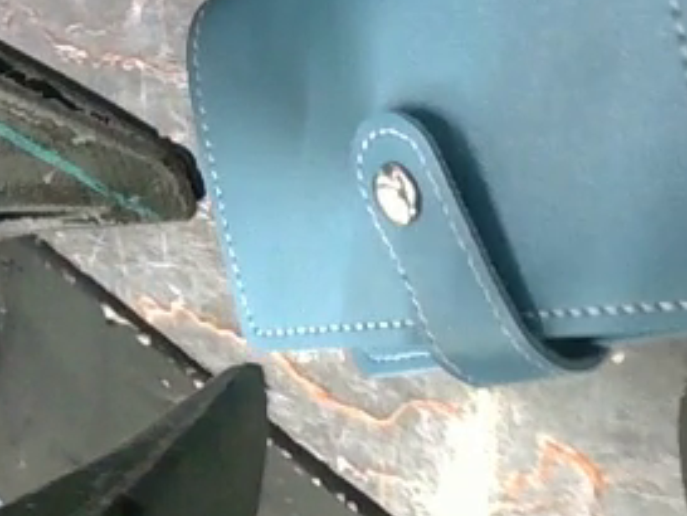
What's the depth of the surface at [562, 464] in this frame? Give it in m. Leave out the unit. 0.174
What is the distance between the surface at [678, 456] and the surface at [429, 139], measured point to point? Give it in m. Leave out the unit. 0.065
Measured from the camera, is the surface at [396, 358] farther than the surface at [157, 298]? Write 1 for yes and 0 for no. 0
What depth does the camera see the surface at [323, 99] at? Give it in m. Leave out the unit. 0.166
From the camera, how far is the surface at [429, 139]? Give it in m. Leave out the unit. 0.145
Depth to the surface at [673, 449], please. Give it in m. Leave out the unit. 0.154
How far back from the lens is the surface at [678, 456]? Give it in m. Leave out the unit. 0.154
What is the direct line distance between the surface at [157, 298] and the surface at [323, 99]? Give it in m. Leave out the unit. 0.122
